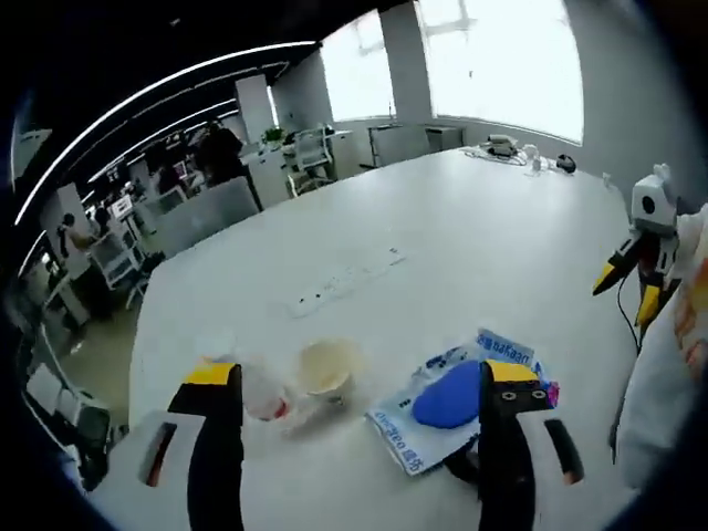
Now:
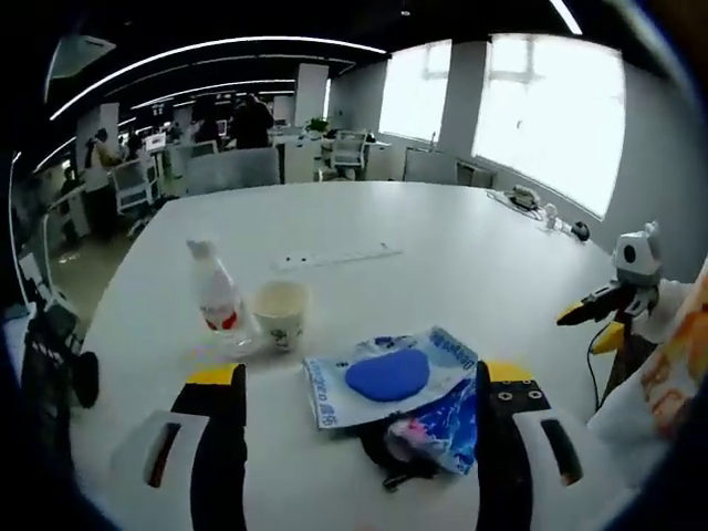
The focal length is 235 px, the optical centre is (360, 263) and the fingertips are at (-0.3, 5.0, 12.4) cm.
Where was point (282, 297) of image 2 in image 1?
[325, 362]
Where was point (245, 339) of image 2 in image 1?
[296, 410]
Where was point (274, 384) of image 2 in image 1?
[346, 445]
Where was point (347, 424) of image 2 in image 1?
[433, 462]
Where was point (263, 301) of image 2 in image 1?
[305, 372]
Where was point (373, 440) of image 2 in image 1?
[463, 468]
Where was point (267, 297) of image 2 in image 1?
[309, 368]
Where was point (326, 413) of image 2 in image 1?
[410, 458]
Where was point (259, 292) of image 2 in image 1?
[298, 366]
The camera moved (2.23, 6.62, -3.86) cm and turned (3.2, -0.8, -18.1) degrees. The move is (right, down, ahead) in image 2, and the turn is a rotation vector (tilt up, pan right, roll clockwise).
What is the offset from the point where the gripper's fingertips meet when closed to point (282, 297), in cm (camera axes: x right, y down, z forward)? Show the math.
Same point in image 1: (325, 362)
Lens distortion: small
Corrected for the turn = (325, 362) rotated by (-3.2, 0.8, 18.1) degrees = (296, 362)
Disparity in y = 362 - 297 = 65 px
Pixels from centre = 362 - 263 = 99 px
Depth = (focal length * move down - pixels from centre * move ahead) / disparity = (235 * 6.62 - 99 * (-3.86)) / 65 = (1555.7 - (-382.14)) / 65 = 1937.84 / 65 = 29.8 cm
Right of the camera ≈ -10.4 cm
Down from the camera ≈ 4.5 cm
Offset = (right, down, depth) - fingertips = (-10.4, 4.5, 29.8) - (-0.3, 5.0, 12.4) = (-10.1, -0.5, 17.4) cm
If I closed now, would that point be between the fingertips? no
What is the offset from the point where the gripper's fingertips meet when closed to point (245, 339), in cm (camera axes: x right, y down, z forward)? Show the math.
Same point in image 1: (296, 410)
Lens distortion: too large to triangulate
Depth by eye ≈ 26.1 cm
Right of the camera ≈ -14.7 cm
Down from the camera ≈ 9.7 cm
Offset = (right, down, depth) - fingertips = (-14.7, 9.7, 26.1) - (-0.3, 5.0, 12.4) = (-14.4, 4.7, 13.7) cm
If I closed now, would that point be between the fingertips? no
